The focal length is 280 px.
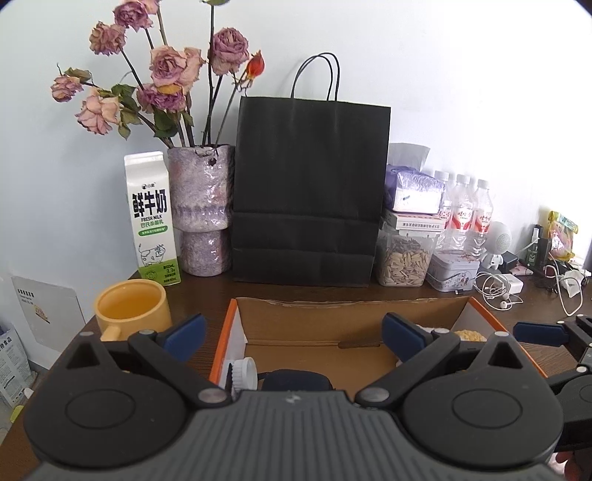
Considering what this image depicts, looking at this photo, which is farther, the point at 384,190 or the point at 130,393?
the point at 384,190

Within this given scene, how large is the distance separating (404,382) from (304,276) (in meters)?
0.433

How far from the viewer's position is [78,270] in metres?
0.619

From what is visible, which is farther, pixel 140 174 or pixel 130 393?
pixel 140 174

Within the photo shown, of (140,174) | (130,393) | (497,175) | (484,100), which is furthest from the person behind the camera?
(497,175)

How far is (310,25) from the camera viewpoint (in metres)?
0.426

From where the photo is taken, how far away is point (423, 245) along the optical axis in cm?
47.2

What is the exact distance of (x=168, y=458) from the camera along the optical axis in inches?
1.41

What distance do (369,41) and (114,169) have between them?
627 millimetres

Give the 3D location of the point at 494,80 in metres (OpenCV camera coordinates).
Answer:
(0.491, -0.407, 0.448)

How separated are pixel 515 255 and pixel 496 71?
0.484 metres

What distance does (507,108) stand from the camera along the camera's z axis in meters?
0.472

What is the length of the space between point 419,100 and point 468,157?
0.586 ft

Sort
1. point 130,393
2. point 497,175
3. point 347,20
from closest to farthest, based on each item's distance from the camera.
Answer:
point 130,393, point 347,20, point 497,175

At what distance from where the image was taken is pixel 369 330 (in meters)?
0.337

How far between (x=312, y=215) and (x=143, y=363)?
0.406 meters

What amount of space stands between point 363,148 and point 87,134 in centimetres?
62.9

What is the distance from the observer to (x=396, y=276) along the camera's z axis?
1.618ft

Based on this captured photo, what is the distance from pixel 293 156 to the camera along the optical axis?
1.421 feet

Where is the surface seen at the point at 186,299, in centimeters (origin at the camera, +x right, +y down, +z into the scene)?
(-17.8, 8.7, 42.8)

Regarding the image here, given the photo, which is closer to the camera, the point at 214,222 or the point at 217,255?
the point at 214,222

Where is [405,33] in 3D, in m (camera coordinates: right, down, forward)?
(0.239, -0.457, 0.425)

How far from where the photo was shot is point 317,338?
339mm
